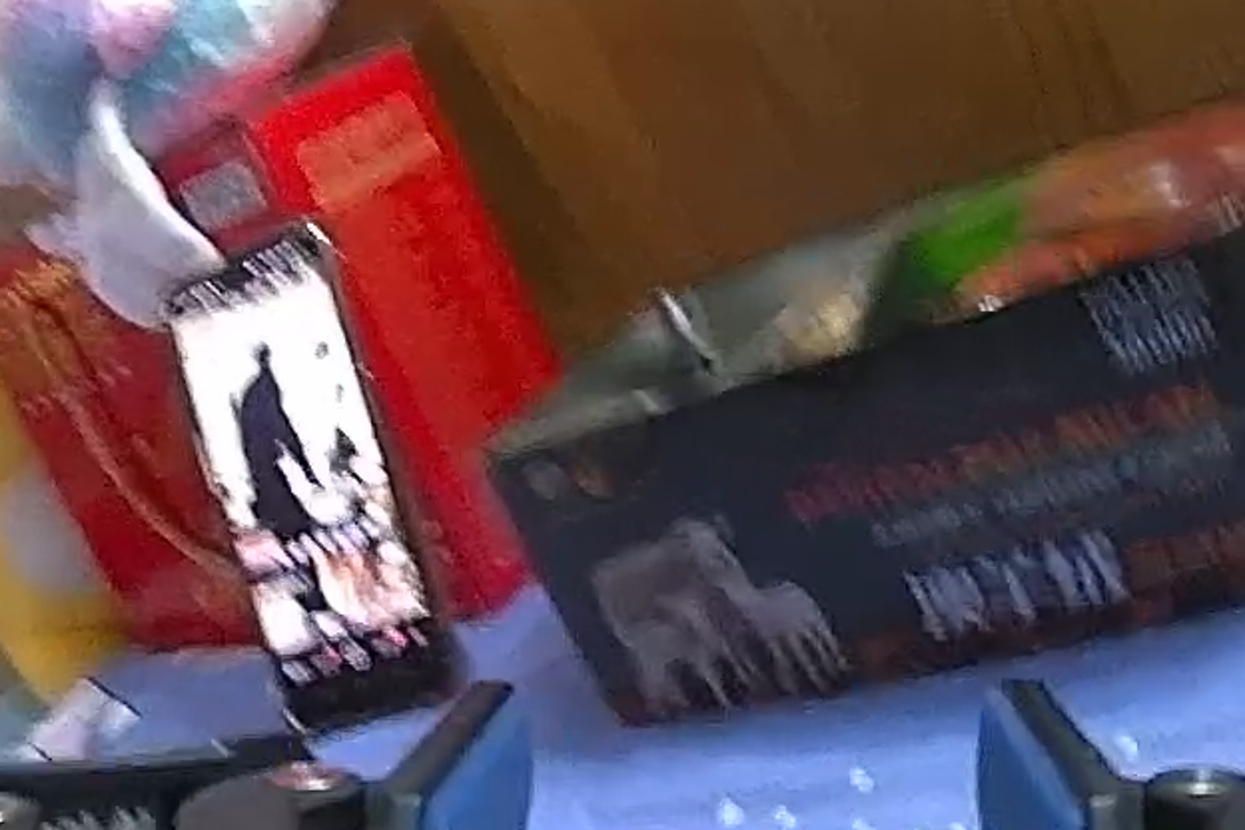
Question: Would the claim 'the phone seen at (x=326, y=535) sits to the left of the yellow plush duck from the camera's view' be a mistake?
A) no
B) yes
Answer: B

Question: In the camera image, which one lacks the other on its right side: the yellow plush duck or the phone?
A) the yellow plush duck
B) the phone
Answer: B

